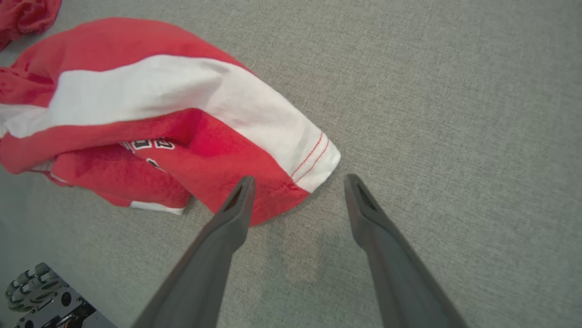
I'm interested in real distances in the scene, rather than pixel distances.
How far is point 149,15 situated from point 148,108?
0.528 ft

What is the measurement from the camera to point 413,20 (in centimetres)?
16.0

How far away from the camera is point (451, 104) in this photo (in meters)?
0.141

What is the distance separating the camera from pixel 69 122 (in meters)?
0.105

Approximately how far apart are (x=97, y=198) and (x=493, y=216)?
0.274 m

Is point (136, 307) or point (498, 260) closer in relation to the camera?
point (498, 260)

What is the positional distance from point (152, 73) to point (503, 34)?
22.6cm

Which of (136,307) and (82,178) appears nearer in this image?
(82,178)

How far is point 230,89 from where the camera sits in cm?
11.3

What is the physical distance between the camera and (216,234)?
0.245ft

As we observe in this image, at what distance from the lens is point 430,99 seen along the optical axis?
0.470ft

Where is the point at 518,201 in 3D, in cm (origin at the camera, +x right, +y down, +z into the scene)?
(13.3, 2.2, 12.4)

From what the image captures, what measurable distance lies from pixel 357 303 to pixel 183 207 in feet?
0.401

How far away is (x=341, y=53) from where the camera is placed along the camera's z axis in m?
0.160

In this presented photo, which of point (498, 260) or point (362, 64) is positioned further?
point (362, 64)

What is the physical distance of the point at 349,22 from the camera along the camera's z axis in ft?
0.545

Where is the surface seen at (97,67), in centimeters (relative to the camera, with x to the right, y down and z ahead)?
(-10.0, -5.0, 11.2)

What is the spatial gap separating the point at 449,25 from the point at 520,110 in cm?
7.5

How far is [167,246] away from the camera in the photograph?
6.07 inches

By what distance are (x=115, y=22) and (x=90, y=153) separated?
7.5 cm

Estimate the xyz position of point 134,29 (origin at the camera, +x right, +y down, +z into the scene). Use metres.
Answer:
(-0.083, -0.072, 0.116)
